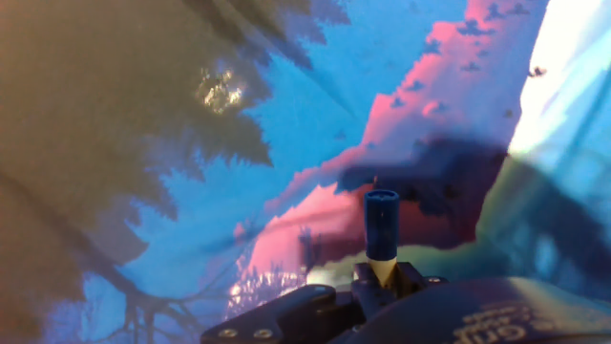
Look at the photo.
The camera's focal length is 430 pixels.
is the spot at pixel (221, 68) closer than 20 centimeters to the camera
Yes or no? No.
i need the depth for the spot at pixel (593, 112)
No need to be exact. 38 centimeters.
What's the z-distance of the spot at pixel (456, 69) from the camera? No need to be exact. 37 centimeters.
Would you say the spot at pixel (423, 82) sits under 50 centimeters away from the camera? Yes or no? Yes.
Depth estimate for the spot at pixel (410, 28), please. No need to be exact. 36 centimeters.
Find out if the spot at pixel (197, 158) is farther than 66 centimeters from the camera
Yes or no? No.
What's the camera depth reading for the spot at pixel (377, 60)? No need to be exact. 36 centimeters.
